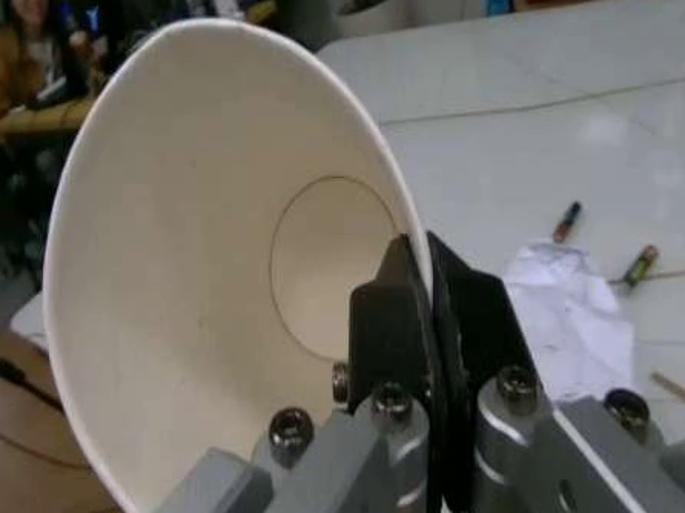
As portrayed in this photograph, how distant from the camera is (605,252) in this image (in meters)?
0.433

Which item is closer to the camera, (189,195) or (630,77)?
(189,195)

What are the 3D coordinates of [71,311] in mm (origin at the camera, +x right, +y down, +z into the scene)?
(-83, 13, 157)

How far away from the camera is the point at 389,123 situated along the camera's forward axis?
2.555ft

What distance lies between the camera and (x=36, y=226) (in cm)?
261.3

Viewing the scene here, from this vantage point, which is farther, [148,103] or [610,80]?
[610,80]

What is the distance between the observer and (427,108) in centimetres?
77.2

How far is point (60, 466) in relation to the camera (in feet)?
5.640

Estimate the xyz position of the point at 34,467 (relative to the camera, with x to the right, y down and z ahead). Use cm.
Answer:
(-106.2, 54.7, 175.4)

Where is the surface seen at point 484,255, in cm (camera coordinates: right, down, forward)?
(13.9, -0.1, 48.4)

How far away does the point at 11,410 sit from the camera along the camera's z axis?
6.699 ft

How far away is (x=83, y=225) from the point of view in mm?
159

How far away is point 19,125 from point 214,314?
2.383 metres

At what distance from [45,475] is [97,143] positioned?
1.900 metres

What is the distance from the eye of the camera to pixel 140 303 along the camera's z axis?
17.3cm

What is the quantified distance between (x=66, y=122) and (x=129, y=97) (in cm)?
203.2

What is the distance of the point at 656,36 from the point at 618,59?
0.069m

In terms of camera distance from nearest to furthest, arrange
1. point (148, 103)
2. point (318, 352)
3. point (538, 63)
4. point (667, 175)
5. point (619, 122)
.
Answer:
point (148, 103)
point (318, 352)
point (667, 175)
point (619, 122)
point (538, 63)

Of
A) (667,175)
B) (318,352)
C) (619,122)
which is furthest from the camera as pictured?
(619,122)

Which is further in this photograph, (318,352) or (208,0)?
(208,0)

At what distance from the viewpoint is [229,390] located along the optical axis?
188 millimetres

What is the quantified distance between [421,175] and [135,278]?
50.0cm

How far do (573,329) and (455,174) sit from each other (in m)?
0.305
